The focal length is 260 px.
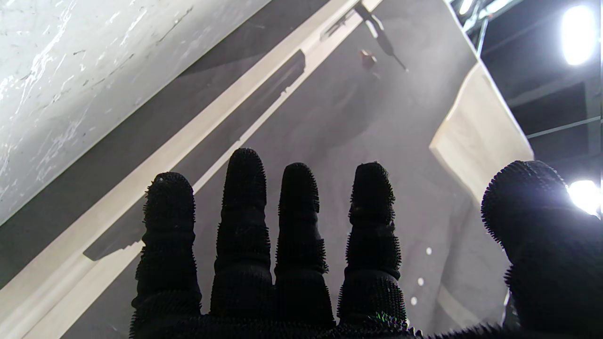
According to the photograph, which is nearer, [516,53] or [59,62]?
[59,62]

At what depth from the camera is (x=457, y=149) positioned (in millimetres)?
881

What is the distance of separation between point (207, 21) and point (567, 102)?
11.879 ft

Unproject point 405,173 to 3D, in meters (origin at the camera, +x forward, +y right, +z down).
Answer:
(0.753, 0.317, 0.002)

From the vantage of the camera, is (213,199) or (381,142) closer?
(213,199)

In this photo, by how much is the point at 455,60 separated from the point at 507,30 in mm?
2844

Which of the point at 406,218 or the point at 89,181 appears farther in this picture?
the point at 406,218

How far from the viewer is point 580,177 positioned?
255.4 cm

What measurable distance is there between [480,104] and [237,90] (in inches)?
37.33

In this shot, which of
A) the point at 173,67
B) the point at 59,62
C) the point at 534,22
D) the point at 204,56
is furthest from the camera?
the point at 534,22

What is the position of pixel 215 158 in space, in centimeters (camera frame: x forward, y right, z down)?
(50.8, -16.1, -2.7)

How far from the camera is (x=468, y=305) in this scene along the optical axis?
0.80 meters

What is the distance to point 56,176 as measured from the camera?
14.81 inches

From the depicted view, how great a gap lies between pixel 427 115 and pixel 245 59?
603 mm

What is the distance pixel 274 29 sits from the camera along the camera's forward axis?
61.8 centimetres

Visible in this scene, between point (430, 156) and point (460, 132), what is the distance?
0.20 metres

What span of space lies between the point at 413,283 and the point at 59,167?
2.649 feet

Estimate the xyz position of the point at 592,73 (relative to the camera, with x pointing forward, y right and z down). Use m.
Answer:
(2.393, 2.824, -0.949)

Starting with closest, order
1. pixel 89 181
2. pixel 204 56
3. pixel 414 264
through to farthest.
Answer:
pixel 89 181, pixel 204 56, pixel 414 264

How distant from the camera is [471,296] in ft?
2.66

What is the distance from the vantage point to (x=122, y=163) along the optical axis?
42.5 centimetres

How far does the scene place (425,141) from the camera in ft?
2.66

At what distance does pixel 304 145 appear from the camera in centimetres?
61.2
